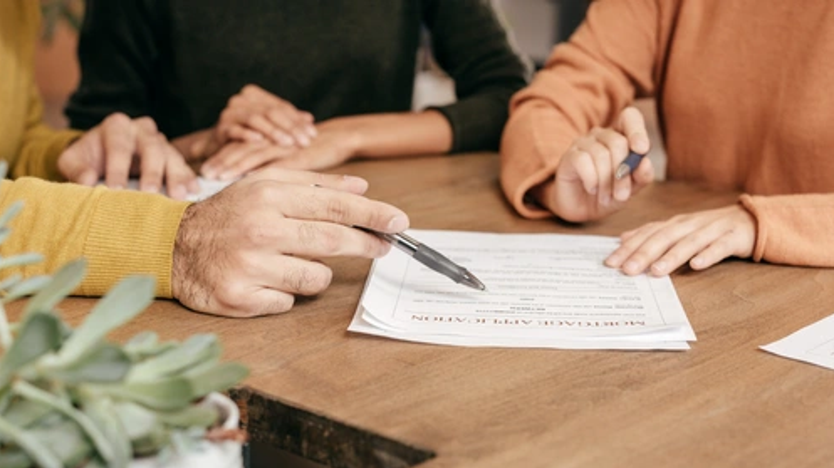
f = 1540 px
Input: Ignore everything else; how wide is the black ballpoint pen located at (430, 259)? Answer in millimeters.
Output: 12 millimeters
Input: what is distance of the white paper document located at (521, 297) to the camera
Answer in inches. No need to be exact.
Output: 41 inches
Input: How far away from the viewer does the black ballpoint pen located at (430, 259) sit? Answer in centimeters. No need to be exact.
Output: 106 centimeters
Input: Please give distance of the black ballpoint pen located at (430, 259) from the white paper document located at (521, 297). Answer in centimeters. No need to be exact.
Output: 7 centimeters
